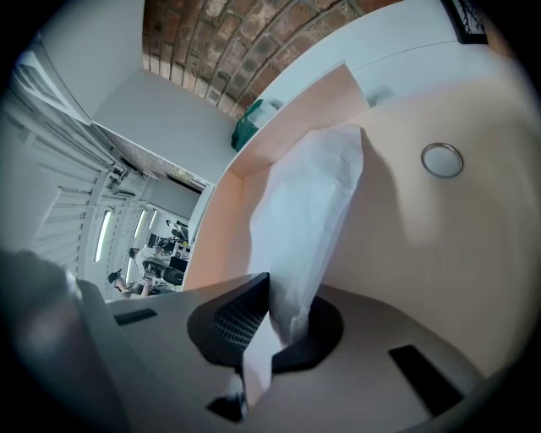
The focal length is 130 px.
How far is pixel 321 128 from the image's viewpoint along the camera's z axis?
4.74 inches

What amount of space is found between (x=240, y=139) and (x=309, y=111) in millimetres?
271

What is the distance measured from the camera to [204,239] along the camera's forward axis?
0.481ft

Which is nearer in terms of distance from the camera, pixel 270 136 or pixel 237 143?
pixel 270 136

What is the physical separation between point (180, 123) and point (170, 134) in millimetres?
46

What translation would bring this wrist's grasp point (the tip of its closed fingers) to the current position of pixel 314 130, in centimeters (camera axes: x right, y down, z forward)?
(5.3, -14.6, 1.7)

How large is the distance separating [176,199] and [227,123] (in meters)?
2.089

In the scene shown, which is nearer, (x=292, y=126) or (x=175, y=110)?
(x=292, y=126)

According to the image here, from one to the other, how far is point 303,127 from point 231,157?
0.321m

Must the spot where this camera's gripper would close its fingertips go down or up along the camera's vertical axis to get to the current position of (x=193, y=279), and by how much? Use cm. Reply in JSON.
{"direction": "down", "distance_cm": 2.8}

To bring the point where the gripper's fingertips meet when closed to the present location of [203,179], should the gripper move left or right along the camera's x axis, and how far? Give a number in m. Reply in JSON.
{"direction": "left", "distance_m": 0.196}

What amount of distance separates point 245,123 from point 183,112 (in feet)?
0.746

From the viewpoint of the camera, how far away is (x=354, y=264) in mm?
62

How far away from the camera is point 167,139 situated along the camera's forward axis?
0.859 feet

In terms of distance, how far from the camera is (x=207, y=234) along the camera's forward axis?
0.151 meters

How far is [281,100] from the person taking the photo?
253 millimetres

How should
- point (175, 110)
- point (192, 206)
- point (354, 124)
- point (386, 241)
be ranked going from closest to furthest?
point (386, 241)
point (354, 124)
point (175, 110)
point (192, 206)

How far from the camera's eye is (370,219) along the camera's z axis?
0.064m

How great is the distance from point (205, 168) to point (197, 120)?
159 millimetres

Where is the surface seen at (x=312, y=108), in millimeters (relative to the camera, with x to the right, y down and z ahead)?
(36, -97, 95)

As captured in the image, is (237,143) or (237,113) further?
(237,113)

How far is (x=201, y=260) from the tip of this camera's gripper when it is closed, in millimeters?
89

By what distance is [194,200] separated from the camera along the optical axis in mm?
2018

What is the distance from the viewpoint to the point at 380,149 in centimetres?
7.2

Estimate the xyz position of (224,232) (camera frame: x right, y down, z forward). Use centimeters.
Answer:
(-6.8, 2.5, 17.2)

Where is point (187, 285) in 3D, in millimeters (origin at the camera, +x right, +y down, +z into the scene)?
(-108, 90, 131)

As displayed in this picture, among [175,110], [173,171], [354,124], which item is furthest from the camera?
[173,171]
